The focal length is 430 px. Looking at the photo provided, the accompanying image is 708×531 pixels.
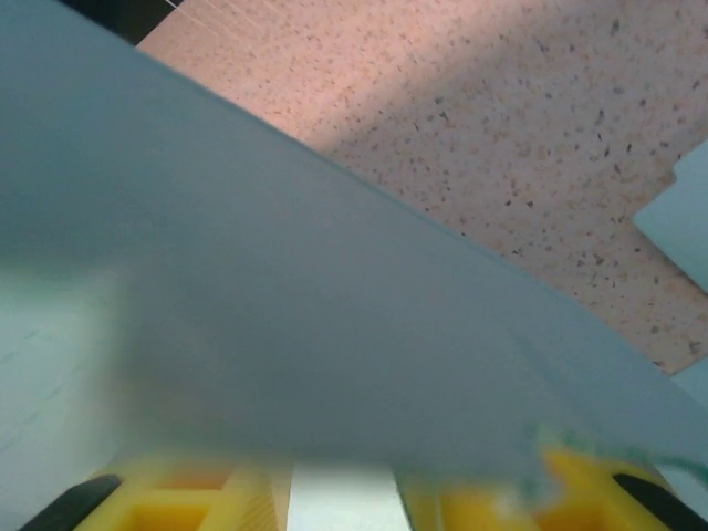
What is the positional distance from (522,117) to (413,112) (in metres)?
0.06

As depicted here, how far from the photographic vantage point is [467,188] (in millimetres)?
179

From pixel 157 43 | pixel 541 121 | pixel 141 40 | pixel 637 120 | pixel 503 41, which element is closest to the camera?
pixel 637 120

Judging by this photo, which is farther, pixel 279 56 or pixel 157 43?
pixel 157 43

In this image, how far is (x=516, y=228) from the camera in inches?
6.34

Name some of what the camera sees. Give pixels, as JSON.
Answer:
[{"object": "blurred blue panel", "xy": [277, 277]}]

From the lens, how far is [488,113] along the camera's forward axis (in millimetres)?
181

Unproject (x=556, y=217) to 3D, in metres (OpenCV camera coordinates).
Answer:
(0.071, -0.019, 0.152)

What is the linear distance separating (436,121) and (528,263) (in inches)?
3.27

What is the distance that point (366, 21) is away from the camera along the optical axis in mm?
251

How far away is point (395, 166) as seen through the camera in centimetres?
20.8

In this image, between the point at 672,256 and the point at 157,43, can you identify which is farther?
the point at 157,43

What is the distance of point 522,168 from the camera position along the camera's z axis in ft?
0.54

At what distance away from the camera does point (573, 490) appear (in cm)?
6.0

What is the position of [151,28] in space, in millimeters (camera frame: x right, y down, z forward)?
(-250, -296, 524)

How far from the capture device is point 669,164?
13.3 cm

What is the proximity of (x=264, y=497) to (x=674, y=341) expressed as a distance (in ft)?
0.39

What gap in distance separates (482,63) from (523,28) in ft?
0.07
